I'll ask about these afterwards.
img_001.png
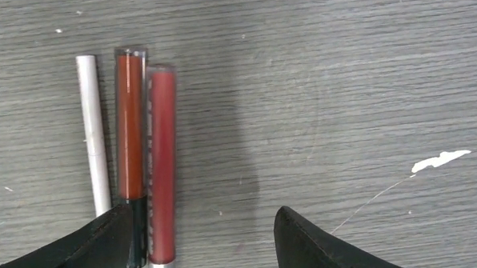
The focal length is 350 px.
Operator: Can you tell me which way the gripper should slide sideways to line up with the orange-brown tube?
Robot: Left.
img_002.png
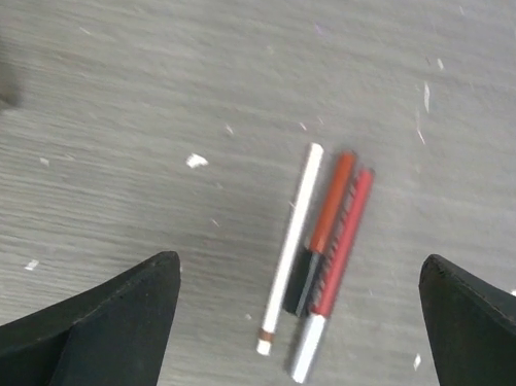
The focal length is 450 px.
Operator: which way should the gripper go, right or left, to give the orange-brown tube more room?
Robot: Left.
